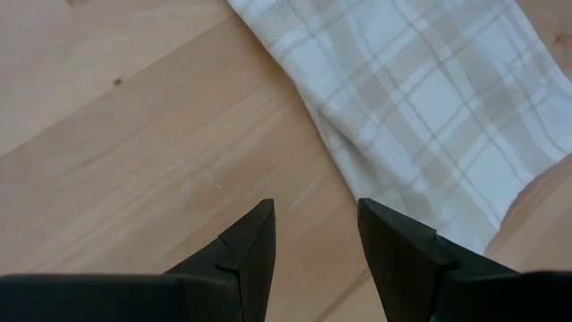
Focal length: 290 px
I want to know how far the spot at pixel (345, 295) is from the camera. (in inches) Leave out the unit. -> 7.4
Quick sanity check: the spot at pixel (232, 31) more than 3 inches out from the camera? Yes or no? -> Yes
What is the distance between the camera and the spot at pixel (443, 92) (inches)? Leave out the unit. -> 8.3
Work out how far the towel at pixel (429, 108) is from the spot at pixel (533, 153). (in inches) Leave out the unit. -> 4.1
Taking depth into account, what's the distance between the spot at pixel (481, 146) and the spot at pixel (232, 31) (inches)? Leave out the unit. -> 7.7
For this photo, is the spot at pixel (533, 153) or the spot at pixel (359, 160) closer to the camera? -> spot at pixel (359, 160)
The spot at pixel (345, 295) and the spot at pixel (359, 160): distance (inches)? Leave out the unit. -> 3.5
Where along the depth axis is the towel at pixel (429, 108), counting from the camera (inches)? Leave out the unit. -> 8.1
